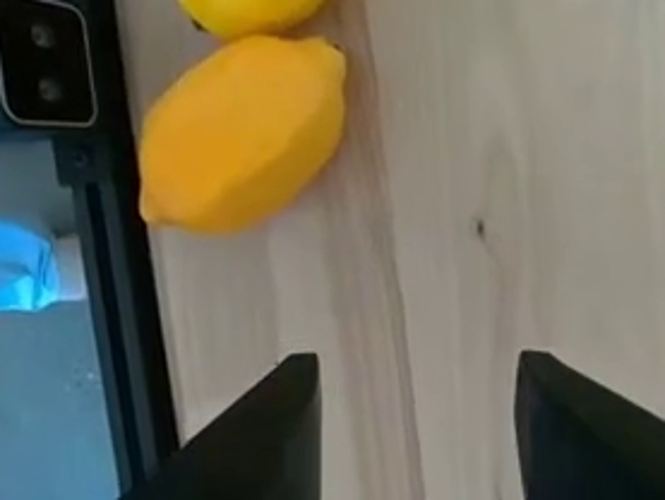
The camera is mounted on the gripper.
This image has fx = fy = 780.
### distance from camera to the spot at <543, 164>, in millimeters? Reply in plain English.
The spot at <543, 164> has a depth from the camera of 239 mm.

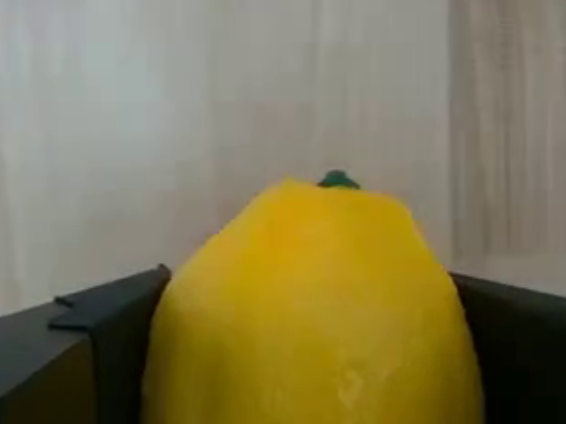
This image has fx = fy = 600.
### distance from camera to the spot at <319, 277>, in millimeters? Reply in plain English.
The spot at <319, 277> has a depth from the camera of 77 mm.

